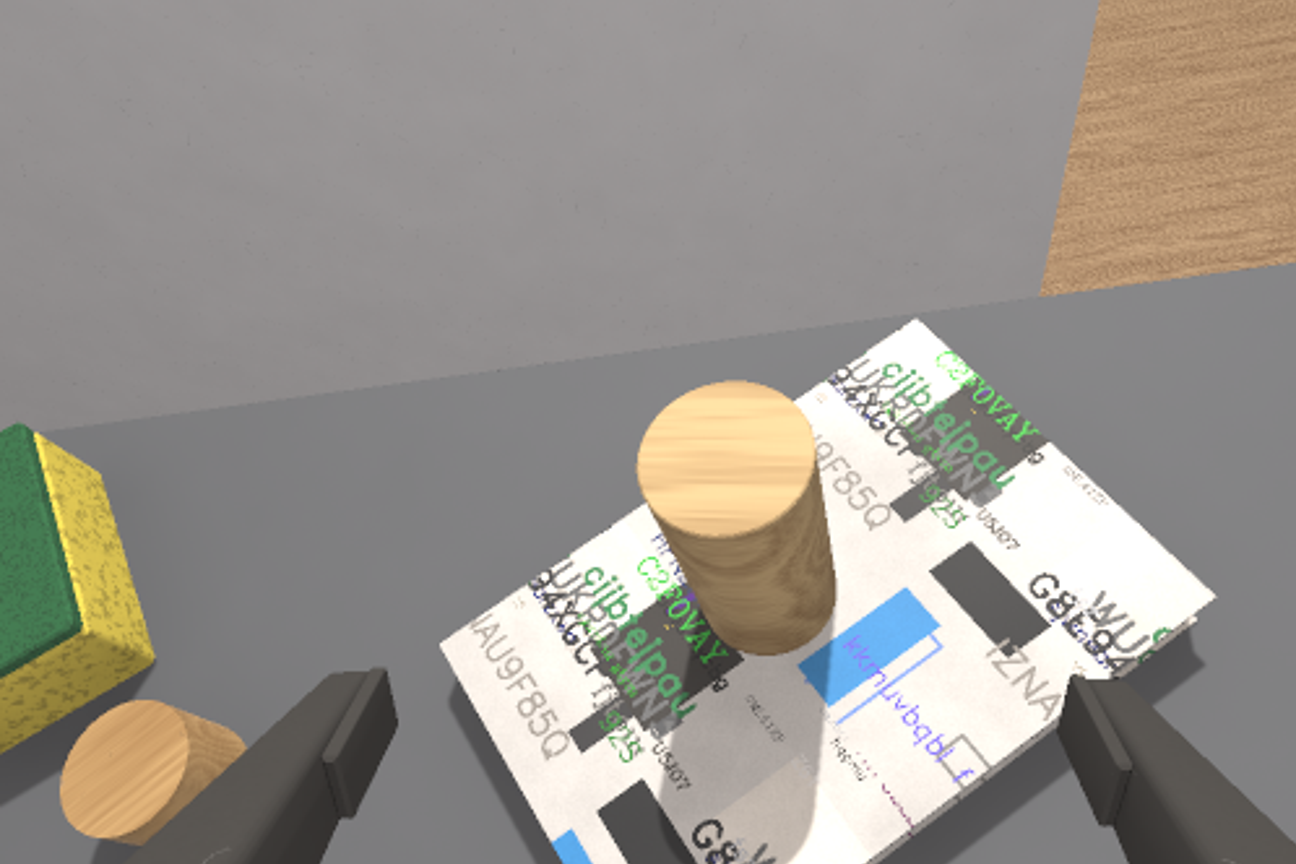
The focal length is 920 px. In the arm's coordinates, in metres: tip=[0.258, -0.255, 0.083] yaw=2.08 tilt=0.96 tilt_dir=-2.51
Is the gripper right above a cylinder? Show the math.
Cylinder: at (742, 513)
Spot straight below the gripper: (817, 851)
Gap right in the image ≈ -0.009 m
Gap up in the image ≈ 0.064 m
Image right, in the arm's axes = (cos(yaw), sin(yaw)) = (cos(2.08), sin(2.08)) = (-0.487, 0.873)
Image up, in the arm's axes = (-sin(yaw), cos(yaw)) = (-0.873, -0.487)
Move = gap right · image right + gap up · image up = -0.009 · (-0.487, 0.873) + 0.064 · (-0.873, -0.487) = (-0.051, -0.039) m
New position = tip + move = (0.258, -0.255) + (-0.051, -0.039) = (0.207, -0.294) m
Distance to move = √((-0.051)² + (-0.039)²) = 0.064 m
Lined up (within 0.02 m)? 0.064 ≥ 0.02, so no
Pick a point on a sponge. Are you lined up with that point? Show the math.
Sponge: at (58, 589)
Spot straight below the gripper: (817, 851)
Gap right in the image ≈ -0.255 m
Gap up in the image ≈ 0.086 m
Image right, in the arm's axes = (cos(yaw), sin(yaw)) = (cos(2.08), sin(2.08)) = (-0.487, 0.873)
Image up, in the arm's axes = (-sin(yaw), cos(yaw)) = (-0.873, -0.487)
Move = gap right · image right + gap up · image up = -0.255 · (-0.487, 0.873) + 0.086 · (-0.873, -0.487) = (0.049, -0.264) m
New position = tip + move = (0.258, -0.255) + (0.049, -0.264) = (0.307, -0.519) m
Distance to move = √(0.049² + (-0.264)²) = 0.269 m
Lined up (within 0.02 m)? 0.269 ≥ 0.02, so no
